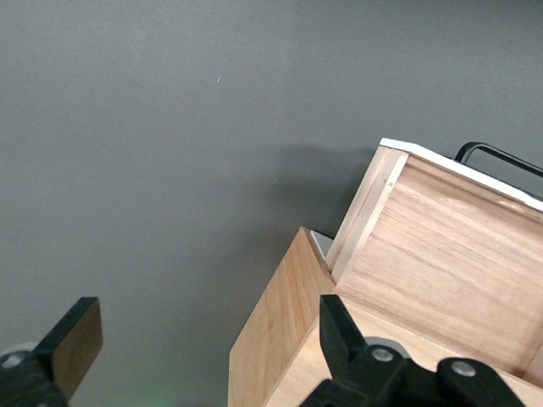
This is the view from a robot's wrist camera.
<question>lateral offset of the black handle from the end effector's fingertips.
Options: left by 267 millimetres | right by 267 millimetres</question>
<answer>right by 267 millimetres</answer>
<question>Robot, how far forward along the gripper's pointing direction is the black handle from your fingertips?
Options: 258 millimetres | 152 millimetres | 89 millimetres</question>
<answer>258 millimetres</answer>
